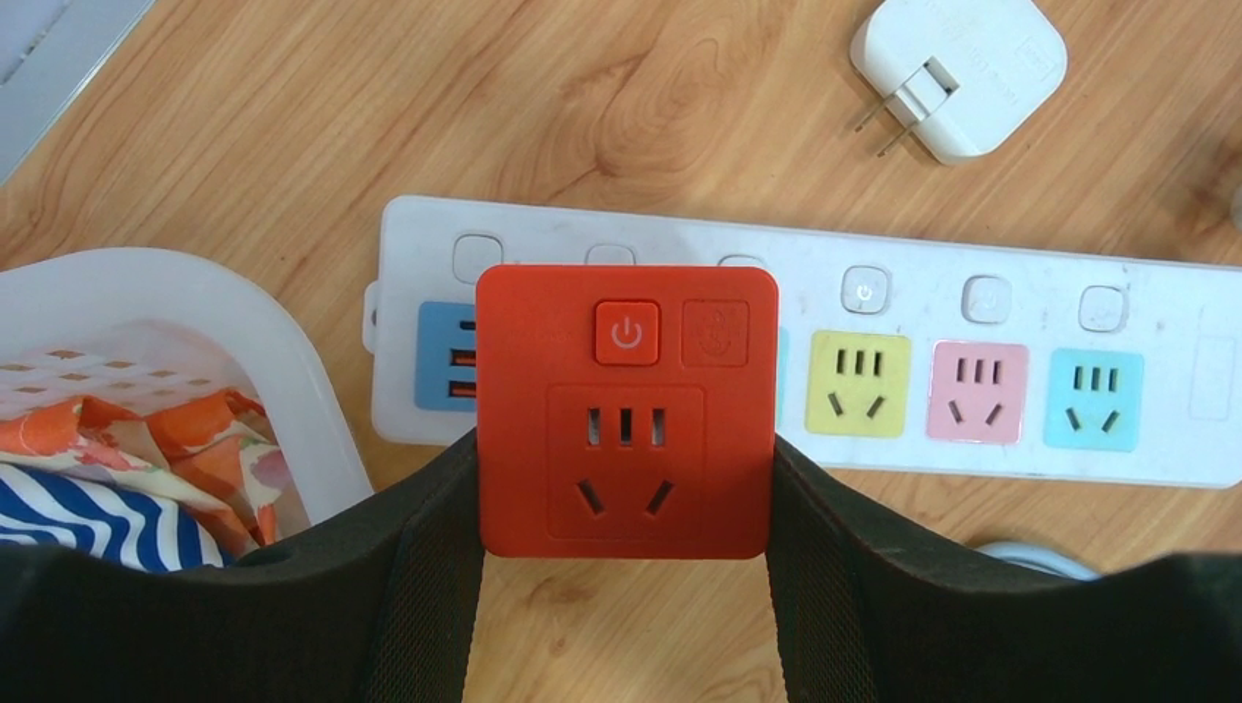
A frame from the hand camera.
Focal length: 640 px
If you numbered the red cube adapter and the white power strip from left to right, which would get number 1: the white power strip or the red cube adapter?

the red cube adapter

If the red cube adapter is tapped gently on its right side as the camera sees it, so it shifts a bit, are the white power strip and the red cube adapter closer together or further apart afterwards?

further apart

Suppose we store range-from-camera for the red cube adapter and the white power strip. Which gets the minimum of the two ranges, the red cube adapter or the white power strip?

the red cube adapter

